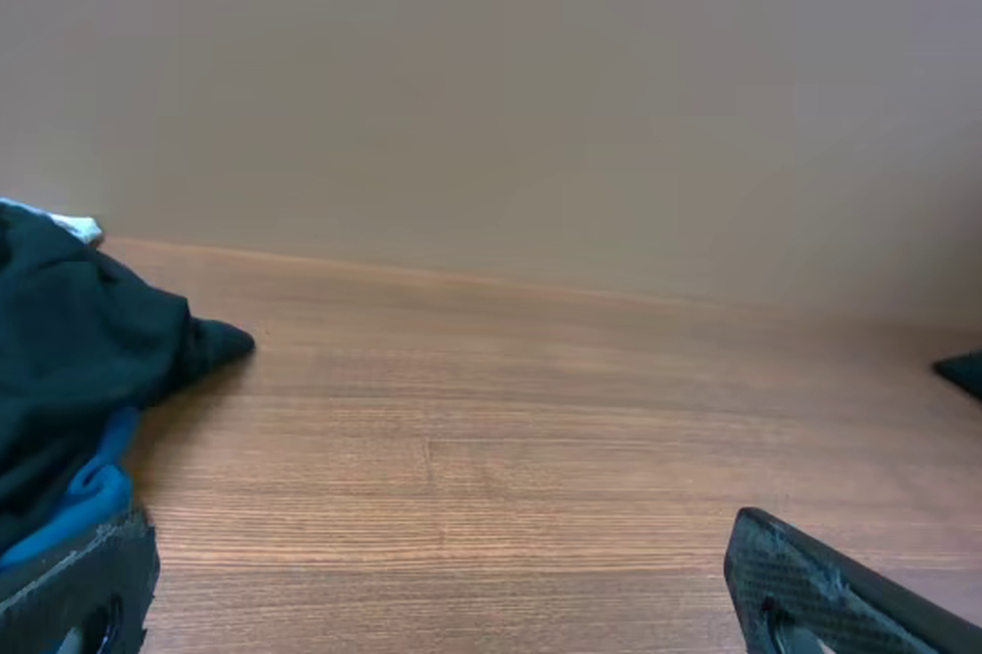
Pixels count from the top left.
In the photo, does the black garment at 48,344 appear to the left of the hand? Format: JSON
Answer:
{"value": true}
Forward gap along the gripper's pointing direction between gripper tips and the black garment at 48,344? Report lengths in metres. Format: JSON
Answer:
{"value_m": 0.191}
